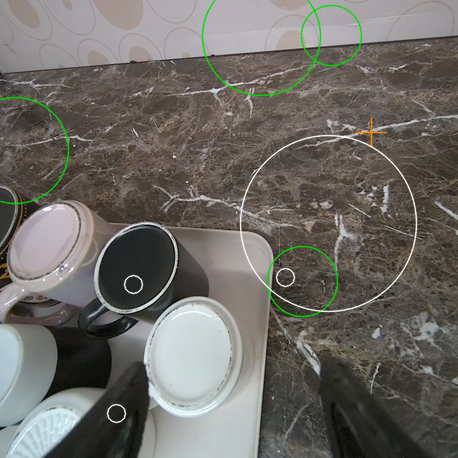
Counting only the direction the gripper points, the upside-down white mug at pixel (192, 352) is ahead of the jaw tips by 3.0in.
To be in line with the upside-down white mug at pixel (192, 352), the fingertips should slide 1.2in left.
